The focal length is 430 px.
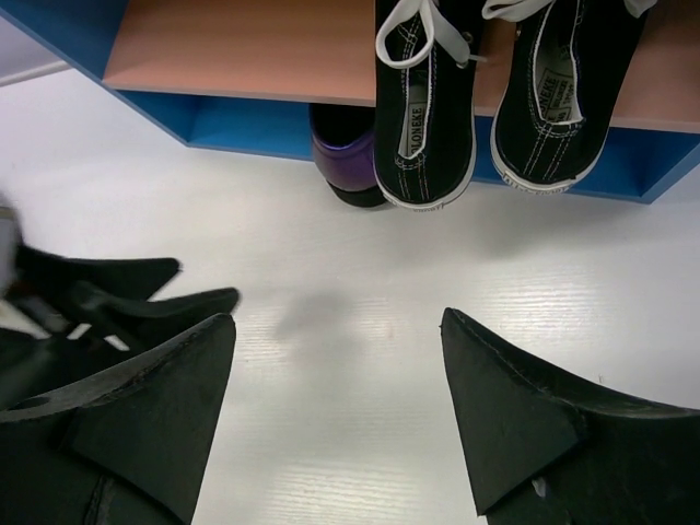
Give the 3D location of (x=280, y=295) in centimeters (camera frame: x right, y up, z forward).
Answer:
(-7.6, -3.2, 46.2)

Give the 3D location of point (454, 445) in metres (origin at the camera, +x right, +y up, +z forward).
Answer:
(0.092, -0.162, 0.388)

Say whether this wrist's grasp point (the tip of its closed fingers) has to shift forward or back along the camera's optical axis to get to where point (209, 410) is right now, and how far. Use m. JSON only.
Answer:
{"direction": "back", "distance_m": 0.026}

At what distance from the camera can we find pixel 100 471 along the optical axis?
71 millimetres

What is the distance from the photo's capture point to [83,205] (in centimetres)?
56.4

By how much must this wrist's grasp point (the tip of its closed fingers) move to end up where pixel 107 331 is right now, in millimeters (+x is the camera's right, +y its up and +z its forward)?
(-118, -14, 68)

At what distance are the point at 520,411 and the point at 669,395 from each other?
362mm

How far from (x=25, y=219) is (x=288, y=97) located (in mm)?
472

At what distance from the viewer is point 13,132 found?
24.65 inches

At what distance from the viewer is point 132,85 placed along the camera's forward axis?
0.39 m

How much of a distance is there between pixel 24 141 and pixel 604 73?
724mm

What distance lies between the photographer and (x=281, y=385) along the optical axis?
17.42 inches

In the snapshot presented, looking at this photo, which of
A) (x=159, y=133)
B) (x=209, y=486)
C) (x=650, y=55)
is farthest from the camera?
(x=159, y=133)

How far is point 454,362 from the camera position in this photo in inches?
5.30

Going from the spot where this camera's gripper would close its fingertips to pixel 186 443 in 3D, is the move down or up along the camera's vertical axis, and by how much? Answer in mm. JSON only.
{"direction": "down", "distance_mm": 25}

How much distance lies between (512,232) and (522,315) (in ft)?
0.26

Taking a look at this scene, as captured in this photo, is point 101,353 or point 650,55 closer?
point 101,353

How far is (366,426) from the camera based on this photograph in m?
0.41

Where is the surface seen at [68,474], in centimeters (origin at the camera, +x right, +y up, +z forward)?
(-4.2, -3.1, 6.3)

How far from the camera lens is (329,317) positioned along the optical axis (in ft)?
1.45

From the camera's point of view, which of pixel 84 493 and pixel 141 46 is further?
pixel 141 46

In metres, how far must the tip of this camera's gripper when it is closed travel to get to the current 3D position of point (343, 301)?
0.29

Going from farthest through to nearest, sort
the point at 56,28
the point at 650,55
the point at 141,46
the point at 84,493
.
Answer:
the point at 141,46 → the point at 56,28 → the point at 650,55 → the point at 84,493

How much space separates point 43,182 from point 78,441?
2.194 feet

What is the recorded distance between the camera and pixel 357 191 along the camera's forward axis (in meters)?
0.41

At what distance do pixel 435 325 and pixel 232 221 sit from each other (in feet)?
0.84

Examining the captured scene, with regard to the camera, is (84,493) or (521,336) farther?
(521,336)
